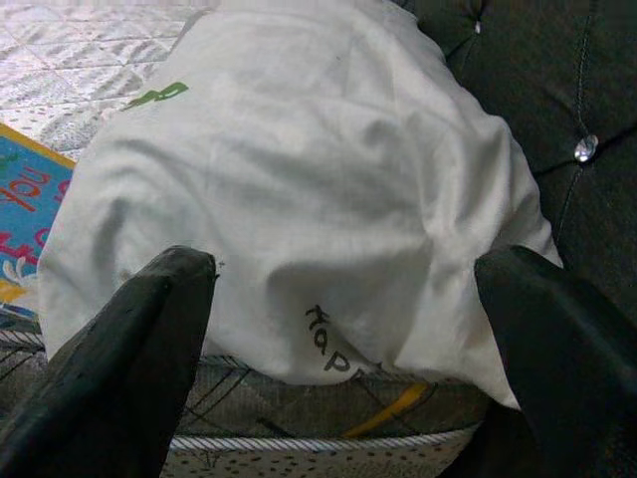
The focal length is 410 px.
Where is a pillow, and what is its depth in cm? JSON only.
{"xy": [298, 178], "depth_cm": 22.7}
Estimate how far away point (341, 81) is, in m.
0.27
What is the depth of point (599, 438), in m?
0.06
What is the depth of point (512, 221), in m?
0.23
